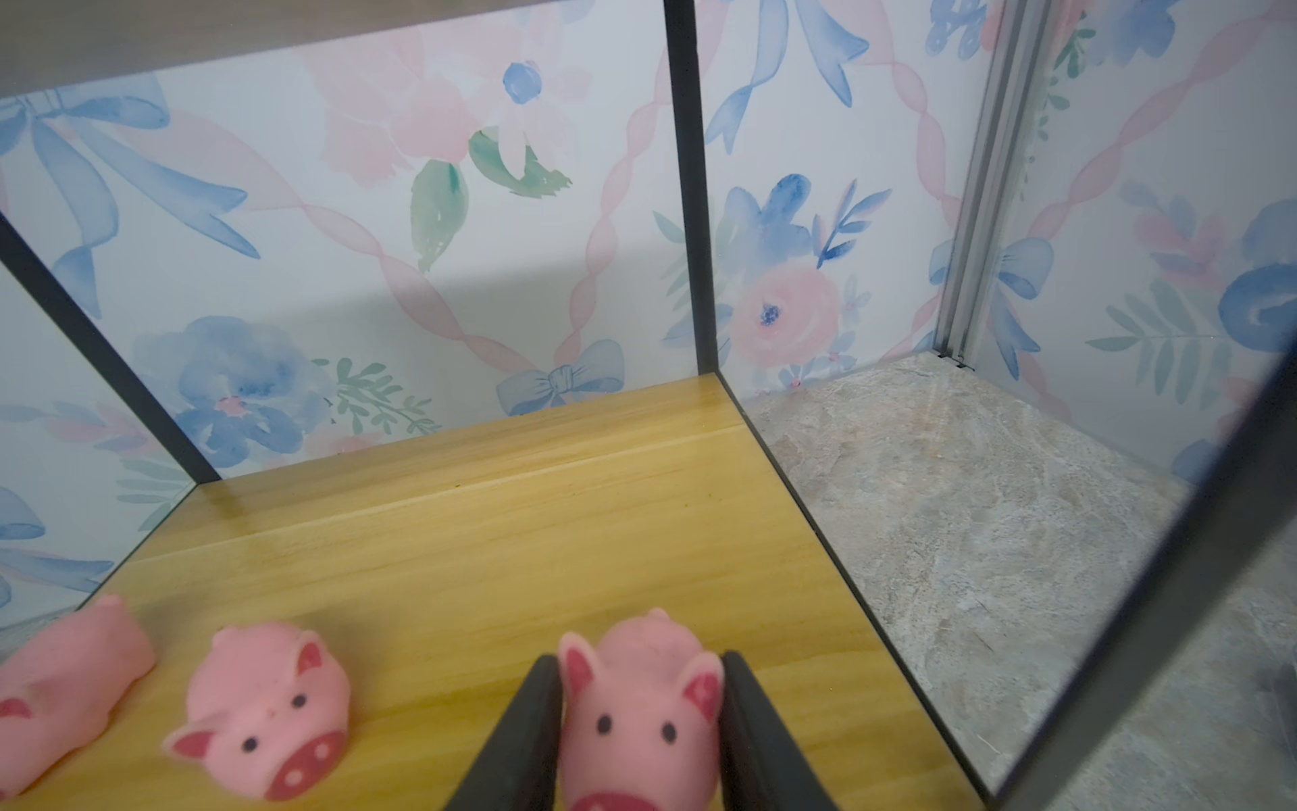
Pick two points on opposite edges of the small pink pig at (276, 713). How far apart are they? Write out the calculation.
Actual size ≈ 4.4 cm
Endpoints: (193, 677), (345, 743)
Size in pixels = √((345 − 193)² + (743 − 677)²) = 166 px
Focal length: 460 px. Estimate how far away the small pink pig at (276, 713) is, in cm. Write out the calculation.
Depth = focal length × actual size / size in pixels = 460 × 4.4 / 166 = 12.2 cm
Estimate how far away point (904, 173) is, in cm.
49.7
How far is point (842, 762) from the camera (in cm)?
10.7
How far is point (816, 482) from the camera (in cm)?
42.7
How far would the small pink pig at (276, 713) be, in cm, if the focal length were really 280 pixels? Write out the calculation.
Depth = focal length × actual size / size in pixels = 280 × 4.4 / 166 = 7.4 cm
